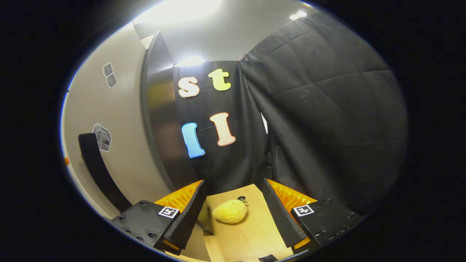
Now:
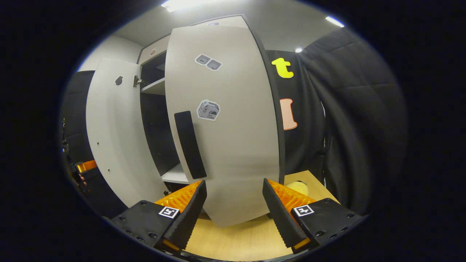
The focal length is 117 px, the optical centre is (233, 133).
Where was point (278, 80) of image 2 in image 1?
[212, 95]
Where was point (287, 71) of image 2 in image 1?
[224, 83]
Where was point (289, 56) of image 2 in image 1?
[229, 66]
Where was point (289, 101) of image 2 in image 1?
[225, 115]
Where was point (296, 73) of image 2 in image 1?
[235, 83]
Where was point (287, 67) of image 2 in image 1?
[225, 78]
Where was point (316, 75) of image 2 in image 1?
[255, 83]
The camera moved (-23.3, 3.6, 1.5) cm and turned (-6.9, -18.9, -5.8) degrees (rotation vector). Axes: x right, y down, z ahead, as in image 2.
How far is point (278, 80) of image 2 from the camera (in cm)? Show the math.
In image 1: (212, 95)
Lens distortion: too large to triangulate
Depth by eye ~ 91.2 cm
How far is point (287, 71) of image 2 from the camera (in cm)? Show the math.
In image 1: (224, 83)
Lens distortion: too large to triangulate
Depth by eye ~ 90.2 cm
